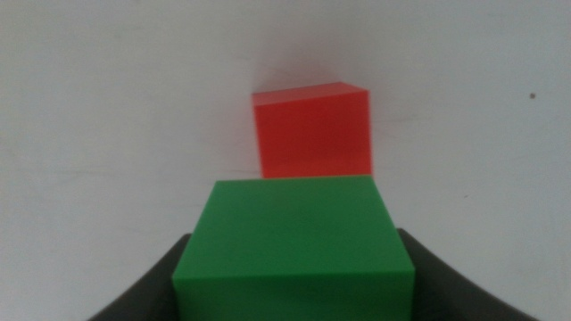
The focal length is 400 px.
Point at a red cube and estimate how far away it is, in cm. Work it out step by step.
Pixel: (314, 131)
Edges: (256, 132), (371, 128)
Size in pixels = √((371 - 256)² + (132 - 128)²) = 115 px
Physical size ≈ 4.9 cm
Depth = focal length × physical size / size in pixels = 400 × 4.9 / 115 = 17.0 cm
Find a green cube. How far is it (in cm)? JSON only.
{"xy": [294, 250], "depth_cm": 9.7}
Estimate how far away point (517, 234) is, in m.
0.250
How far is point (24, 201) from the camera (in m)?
0.216
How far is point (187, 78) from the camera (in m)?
0.209
